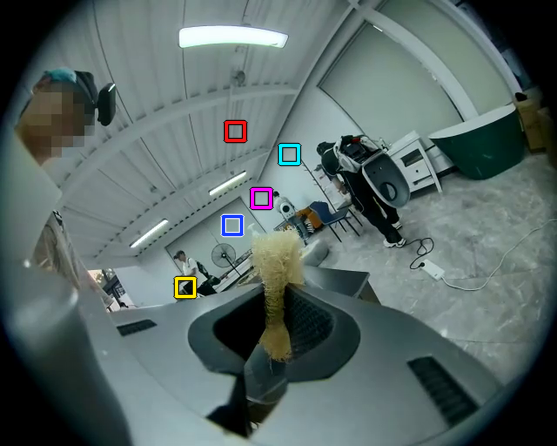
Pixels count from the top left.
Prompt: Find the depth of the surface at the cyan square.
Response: 3.35 m

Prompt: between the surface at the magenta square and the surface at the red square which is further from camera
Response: the surface at the magenta square

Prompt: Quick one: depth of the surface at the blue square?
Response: 4.59 m

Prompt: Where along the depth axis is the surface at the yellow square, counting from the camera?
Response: 3.10 m

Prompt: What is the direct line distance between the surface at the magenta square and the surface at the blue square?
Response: 1.50 m

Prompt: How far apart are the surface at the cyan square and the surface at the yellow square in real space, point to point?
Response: 4.79 m

